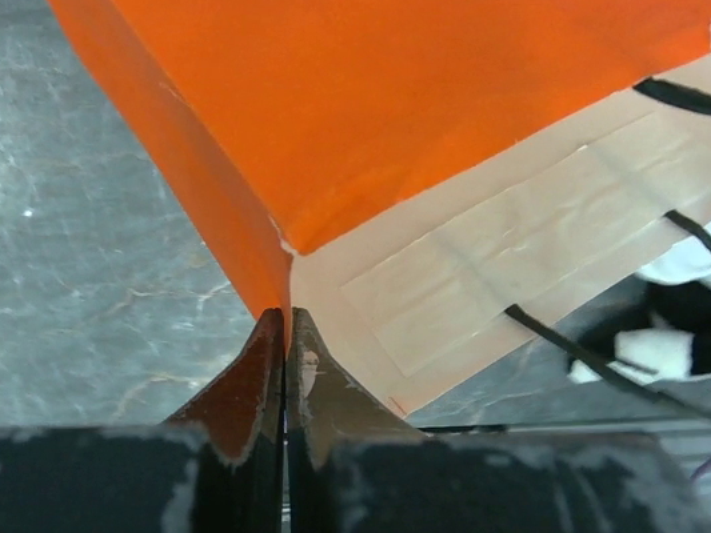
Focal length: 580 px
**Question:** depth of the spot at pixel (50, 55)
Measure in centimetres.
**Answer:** 30.9 cm.

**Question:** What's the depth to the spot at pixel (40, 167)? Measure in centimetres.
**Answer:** 32.5 cm.

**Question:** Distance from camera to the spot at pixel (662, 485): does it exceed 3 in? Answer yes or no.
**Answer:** No.

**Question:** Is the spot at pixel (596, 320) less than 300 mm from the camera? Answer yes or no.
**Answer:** No.

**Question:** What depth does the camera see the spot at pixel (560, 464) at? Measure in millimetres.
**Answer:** 34 mm.

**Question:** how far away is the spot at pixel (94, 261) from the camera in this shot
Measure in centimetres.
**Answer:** 35.3 cm.

